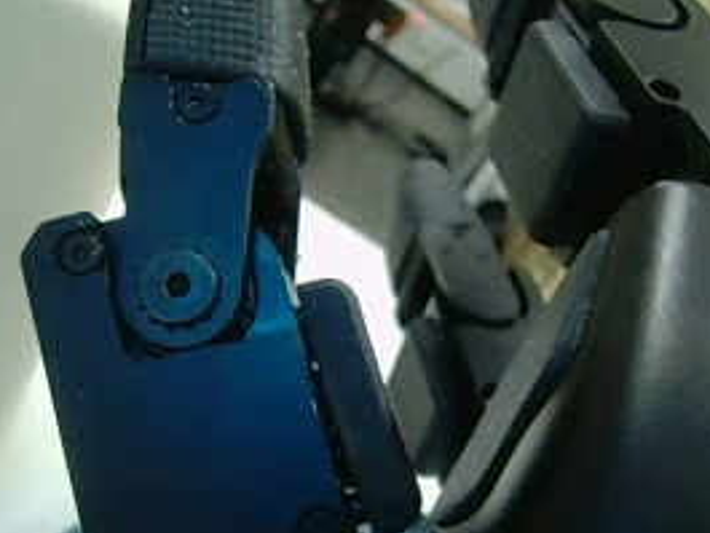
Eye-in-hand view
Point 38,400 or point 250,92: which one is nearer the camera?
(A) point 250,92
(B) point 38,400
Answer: A
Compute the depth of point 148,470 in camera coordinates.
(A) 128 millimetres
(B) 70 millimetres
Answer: B
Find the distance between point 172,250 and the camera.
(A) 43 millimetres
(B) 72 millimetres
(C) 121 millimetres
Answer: B
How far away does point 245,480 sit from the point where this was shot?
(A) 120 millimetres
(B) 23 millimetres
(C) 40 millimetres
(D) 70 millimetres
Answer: D
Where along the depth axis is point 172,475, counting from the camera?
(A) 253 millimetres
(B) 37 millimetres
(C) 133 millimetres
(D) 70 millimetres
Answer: D
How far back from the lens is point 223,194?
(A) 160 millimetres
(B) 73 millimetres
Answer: B
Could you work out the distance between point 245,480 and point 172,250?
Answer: 21 millimetres
